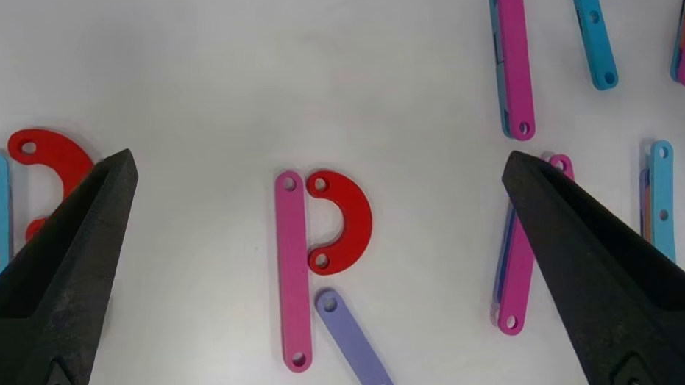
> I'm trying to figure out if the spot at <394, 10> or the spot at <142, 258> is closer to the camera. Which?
spot at <142, 258>
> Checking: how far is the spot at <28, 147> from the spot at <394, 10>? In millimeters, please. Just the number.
263
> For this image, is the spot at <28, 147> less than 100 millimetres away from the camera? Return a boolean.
False
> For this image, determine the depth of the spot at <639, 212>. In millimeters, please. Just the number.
413
